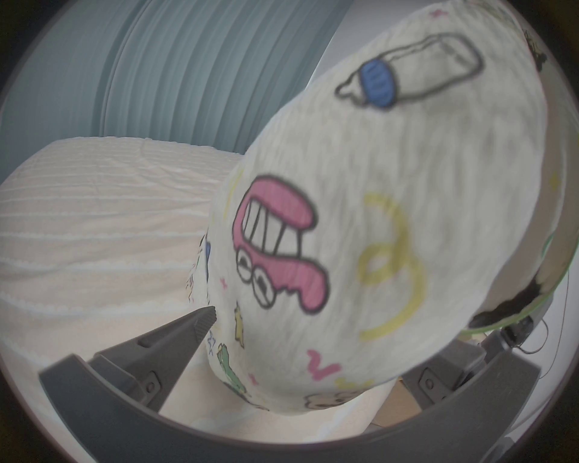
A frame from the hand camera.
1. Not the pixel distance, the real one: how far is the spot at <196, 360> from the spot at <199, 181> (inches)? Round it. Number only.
20
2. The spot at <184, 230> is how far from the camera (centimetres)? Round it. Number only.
28
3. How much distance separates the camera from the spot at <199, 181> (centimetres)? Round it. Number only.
48
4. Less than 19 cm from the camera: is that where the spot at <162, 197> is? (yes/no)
No.
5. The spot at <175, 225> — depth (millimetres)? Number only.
280
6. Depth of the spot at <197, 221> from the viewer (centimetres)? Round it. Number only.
32
